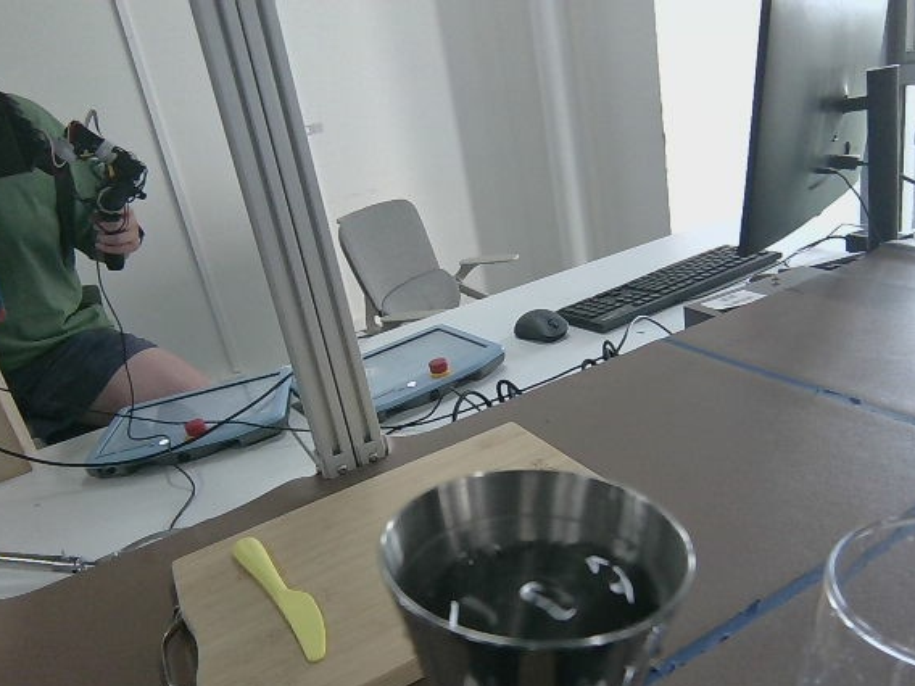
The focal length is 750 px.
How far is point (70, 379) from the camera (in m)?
1.427
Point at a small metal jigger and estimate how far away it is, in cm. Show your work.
Pixel: (530, 669)
Opposite edges: (405, 621), (666, 621)
Apparent size = 666 - 405 = 261 px
True size ≈ 6.3 cm
Distance = focal length * true size / apparent size = 750 * 6.3 / 261 = 18.1 cm
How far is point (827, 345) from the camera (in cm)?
79.4
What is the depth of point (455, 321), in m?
1.463
